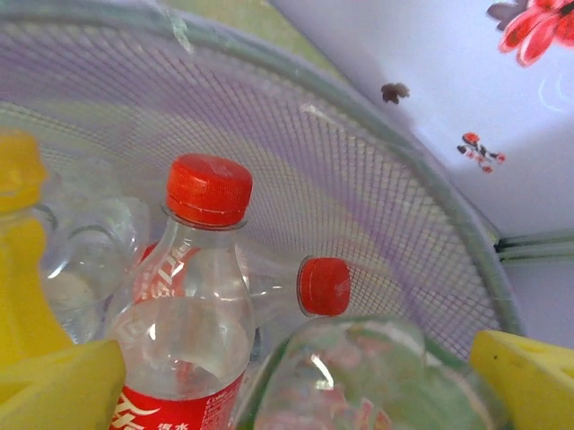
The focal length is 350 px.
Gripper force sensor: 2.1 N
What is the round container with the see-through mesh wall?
A mesh basket or bin
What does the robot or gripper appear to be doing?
It seems to be putting a clear object into the container or taking it out.
How distant is the red-capped bottle at (201, 296) from the gripper fingertips? Give it in inches.
About 2.3 inches
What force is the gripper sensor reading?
2.1 N
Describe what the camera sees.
The camera looks down into a round mesh basket holding several plastic bottles, including clear ones with red caps and a yellow one at the left. Yellow gripper fingers show at the lower left and right edges, with a blurry greenish, see-through object between them. Outside the basket is a pale surface with red and dark floral decorations.
